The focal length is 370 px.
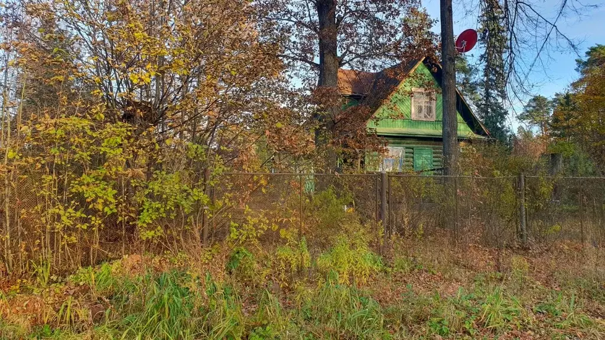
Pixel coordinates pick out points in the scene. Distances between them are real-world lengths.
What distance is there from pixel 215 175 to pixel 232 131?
1.48 metres

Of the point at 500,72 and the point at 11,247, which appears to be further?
the point at 500,72

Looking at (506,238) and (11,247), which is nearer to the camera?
(11,247)

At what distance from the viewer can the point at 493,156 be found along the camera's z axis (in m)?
10.5

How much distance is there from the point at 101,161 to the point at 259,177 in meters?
2.43

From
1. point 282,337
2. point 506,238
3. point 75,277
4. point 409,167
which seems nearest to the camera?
point 282,337

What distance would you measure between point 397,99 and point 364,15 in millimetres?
2868

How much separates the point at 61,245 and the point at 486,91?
28.1 m

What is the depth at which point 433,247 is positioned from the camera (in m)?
6.76

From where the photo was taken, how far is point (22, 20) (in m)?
6.16

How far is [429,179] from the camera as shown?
24.9 feet

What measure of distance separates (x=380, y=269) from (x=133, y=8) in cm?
569

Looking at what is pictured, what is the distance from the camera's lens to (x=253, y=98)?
698cm

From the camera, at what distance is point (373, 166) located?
9.23 metres

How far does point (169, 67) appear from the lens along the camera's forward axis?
17.8ft

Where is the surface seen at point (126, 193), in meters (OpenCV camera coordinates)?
(-2.61, 0.35, 5.56)

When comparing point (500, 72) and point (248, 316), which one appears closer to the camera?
point (248, 316)

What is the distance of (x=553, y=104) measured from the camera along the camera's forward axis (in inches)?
1656

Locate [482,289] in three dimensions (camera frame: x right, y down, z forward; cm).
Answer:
(238, 158, 494)

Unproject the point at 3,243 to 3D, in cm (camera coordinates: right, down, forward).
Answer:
(-395, 97, 493)

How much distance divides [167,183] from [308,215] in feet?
8.34

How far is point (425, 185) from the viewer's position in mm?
7480

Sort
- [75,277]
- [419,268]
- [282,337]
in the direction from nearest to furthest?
1. [282,337]
2. [75,277]
3. [419,268]
